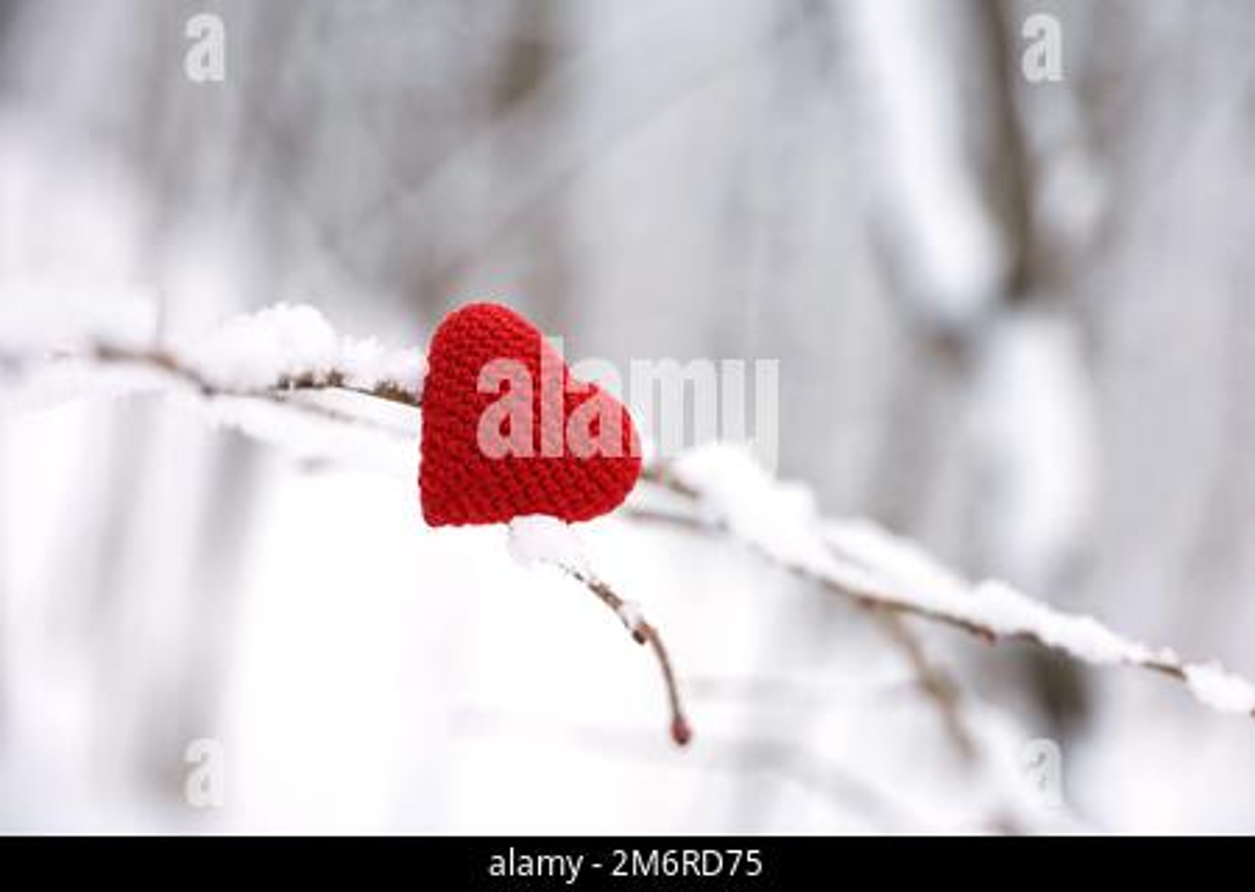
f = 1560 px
Question: Width across the knitted heart at (517, 427), please. [m] Reply in plain English.
Answer: I'd put it at 0.059 metres.

Question: How wide is the thin twig at (645, 639) from the gripper's point of view (m)? Reply in plain English.
Answer: Around 0.004 metres across.

Question: How far into the scene is the thin twig at (645, 639), counting from the camera (m)? Reply in plain English.
Answer: Close to 0.355 metres.

